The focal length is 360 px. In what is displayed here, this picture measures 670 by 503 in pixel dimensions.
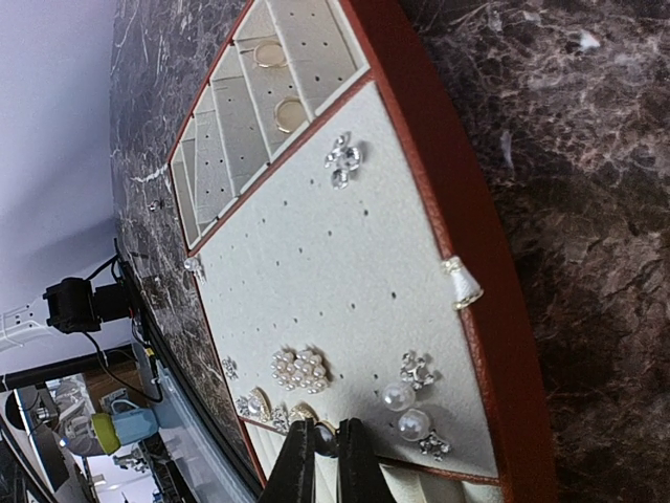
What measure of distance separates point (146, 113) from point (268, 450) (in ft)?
1.08

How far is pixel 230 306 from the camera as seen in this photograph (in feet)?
0.49

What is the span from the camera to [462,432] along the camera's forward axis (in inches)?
2.57

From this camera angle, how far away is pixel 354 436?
0.266 feet

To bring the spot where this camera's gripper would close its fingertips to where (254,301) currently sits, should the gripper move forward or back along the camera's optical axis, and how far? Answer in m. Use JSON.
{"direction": "forward", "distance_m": 0.035}

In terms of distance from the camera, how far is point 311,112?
0.289ft

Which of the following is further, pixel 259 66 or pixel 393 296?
pixel 259 66

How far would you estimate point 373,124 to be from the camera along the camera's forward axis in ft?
0.23

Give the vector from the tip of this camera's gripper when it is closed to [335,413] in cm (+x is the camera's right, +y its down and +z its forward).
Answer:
(0.3, -0.4, 0.7)

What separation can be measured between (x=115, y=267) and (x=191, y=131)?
62.3 cm

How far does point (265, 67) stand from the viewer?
111 mm

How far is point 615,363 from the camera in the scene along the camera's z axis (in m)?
0.06

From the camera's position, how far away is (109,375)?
29.82 inches

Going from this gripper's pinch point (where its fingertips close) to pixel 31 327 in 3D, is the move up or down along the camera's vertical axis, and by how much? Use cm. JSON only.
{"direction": "down", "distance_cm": 6.9}

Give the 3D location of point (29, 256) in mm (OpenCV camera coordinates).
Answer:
(-620, 8, 578)

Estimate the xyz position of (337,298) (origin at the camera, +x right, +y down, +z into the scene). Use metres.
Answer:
(0.003, 0.012, 0.090)

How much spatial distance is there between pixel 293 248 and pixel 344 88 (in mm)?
47

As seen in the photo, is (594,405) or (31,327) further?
(31,327)

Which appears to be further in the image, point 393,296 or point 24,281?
point 24,281

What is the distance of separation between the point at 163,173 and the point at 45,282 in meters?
0.58

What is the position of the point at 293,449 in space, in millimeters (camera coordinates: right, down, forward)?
(-7, 46, 76)

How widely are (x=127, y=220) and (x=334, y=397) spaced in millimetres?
514

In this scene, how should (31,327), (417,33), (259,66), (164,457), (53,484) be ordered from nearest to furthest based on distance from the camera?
(417,33) < (259,66) < (31,327) < (53,484) < (164,457)

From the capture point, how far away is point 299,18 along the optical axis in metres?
0.09

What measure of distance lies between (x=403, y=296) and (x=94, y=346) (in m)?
0.91

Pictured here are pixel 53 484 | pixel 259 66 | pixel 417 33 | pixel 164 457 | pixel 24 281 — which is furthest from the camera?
pixel 164 457

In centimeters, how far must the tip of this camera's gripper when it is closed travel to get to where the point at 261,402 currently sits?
5.5
